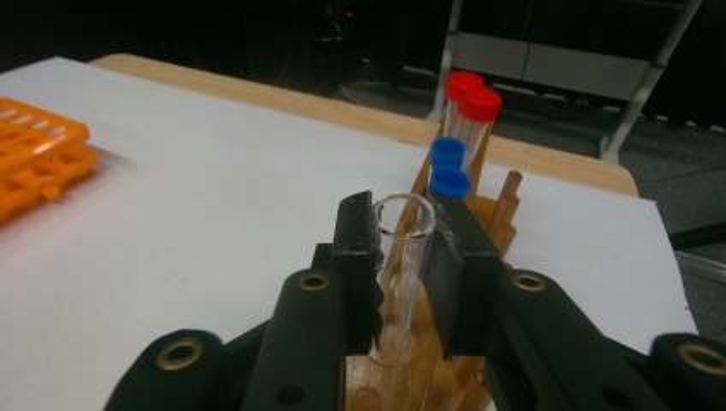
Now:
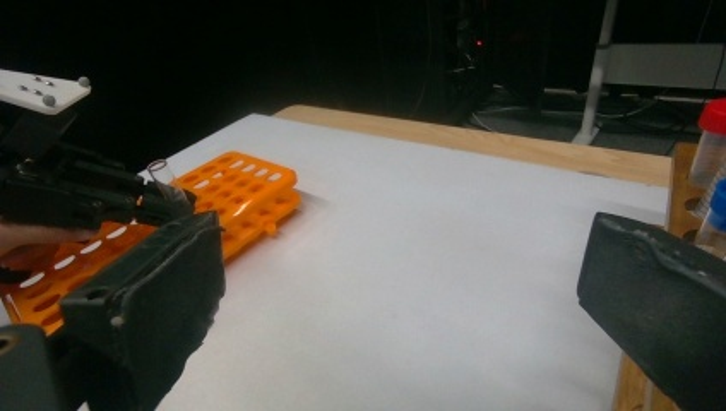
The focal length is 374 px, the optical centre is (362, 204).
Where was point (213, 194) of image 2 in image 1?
out of view
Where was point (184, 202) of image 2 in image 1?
out of view
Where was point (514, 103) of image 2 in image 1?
[380, 79]
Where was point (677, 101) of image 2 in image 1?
[508, 90]
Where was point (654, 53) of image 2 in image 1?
[490, 45]
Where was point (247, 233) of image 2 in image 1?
[15, 197]
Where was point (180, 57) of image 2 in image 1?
out of view
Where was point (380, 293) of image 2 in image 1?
[177, 258]
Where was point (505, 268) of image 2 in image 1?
[309, 227]
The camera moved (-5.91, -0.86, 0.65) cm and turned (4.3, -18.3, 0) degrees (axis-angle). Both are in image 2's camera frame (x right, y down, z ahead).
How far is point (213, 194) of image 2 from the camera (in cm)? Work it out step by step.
Match in image 1: out of view, so can't triangulate
Depth by eye ≈ 36.8 cm
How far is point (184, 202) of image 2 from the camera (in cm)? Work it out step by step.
Match in image 1: out of view, so can't triangulate
Depth by eye ≈ 30.3 cm
